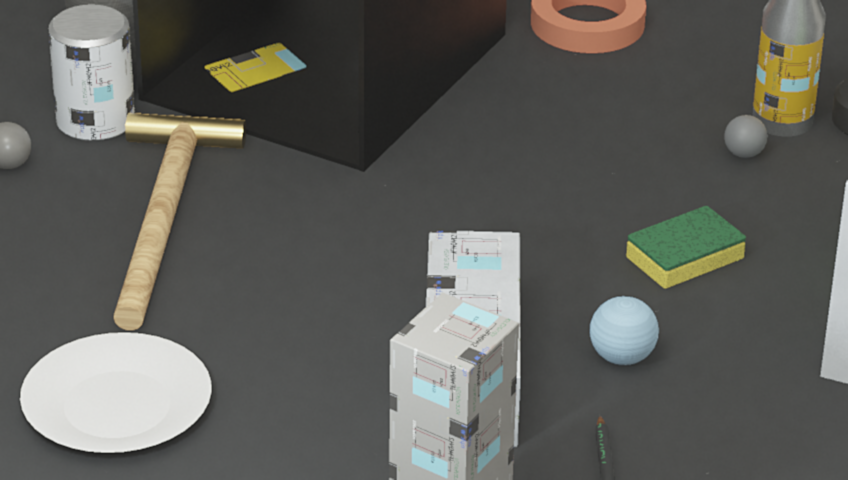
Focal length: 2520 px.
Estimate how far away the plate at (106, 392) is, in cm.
204.0
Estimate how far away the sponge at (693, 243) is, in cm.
228.0
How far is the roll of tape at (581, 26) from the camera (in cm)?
252.0
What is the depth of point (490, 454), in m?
1.850
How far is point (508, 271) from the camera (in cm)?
209.4
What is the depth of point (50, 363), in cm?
207.6
